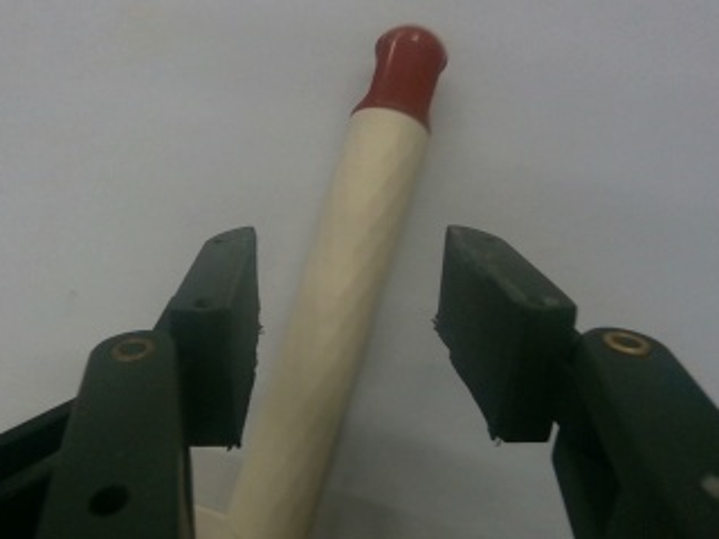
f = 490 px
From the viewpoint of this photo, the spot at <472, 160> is 150 millimetres away.
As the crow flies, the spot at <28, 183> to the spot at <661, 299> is 192 millimetres.
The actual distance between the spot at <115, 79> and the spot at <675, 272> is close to 180 millimetres.
